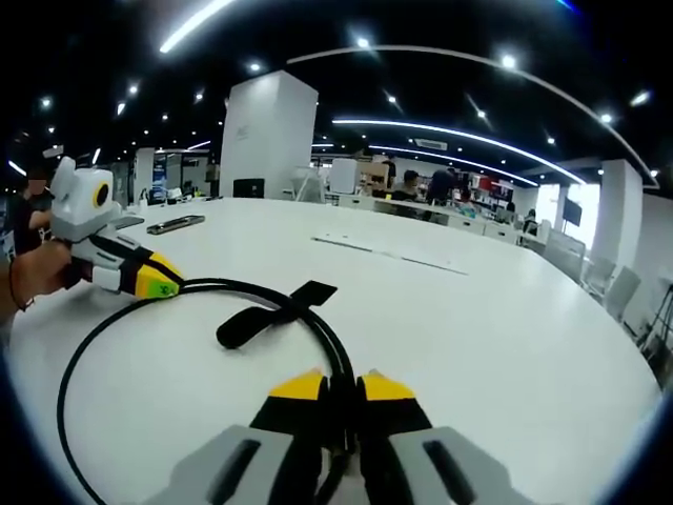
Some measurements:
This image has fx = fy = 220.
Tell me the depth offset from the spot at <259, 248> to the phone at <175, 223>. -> The distance from the camera to the phone at <175, 223> exceeds that to the spot at <259, 248> by 10.8 centimetres.
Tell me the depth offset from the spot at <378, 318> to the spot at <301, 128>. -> The distance from the camera to the spot at <301, 128> exceeds that to the spot at <378, 318> by 262.3 centimetres.
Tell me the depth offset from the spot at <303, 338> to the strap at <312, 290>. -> The distance from the camera to the strap at <312, 290> exceeds that to the spot at <303, 338> by 7.1 centimetres.
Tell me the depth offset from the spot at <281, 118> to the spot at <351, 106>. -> The distance from the camera to the spot at <351, 106> exceeds that to the spot at <281, 118> by 127.9 centimetres.
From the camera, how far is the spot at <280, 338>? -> In camera coordinates, the spot at <280, 338> has a depth of 15.9 centimetres.
